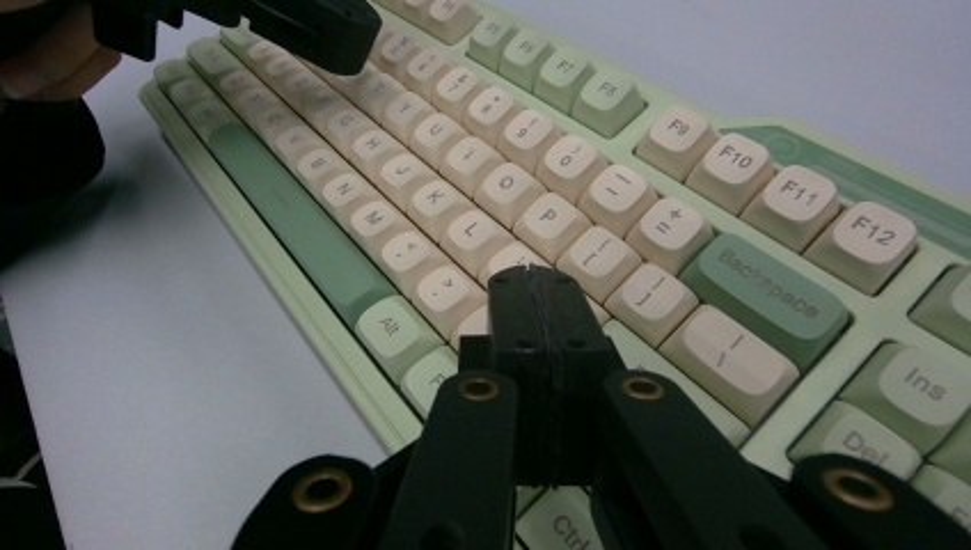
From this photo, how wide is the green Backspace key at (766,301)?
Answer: 1.8cm
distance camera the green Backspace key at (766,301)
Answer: 12.0cm
